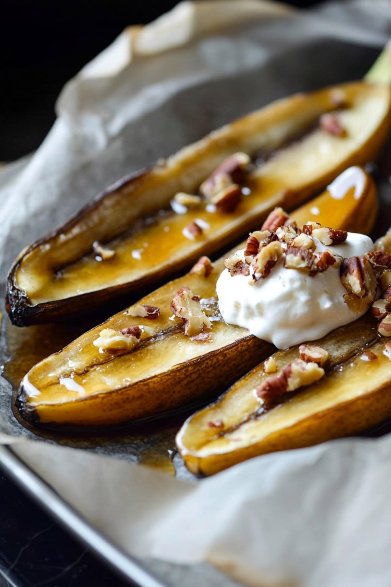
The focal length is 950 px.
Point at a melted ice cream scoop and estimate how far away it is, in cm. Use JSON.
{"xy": [291, 298], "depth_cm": 29.9}
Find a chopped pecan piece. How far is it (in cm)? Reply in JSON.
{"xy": [290, 379], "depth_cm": 28.8}
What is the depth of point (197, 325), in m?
0.312
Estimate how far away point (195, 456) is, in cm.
27.8
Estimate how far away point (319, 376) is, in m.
0.290
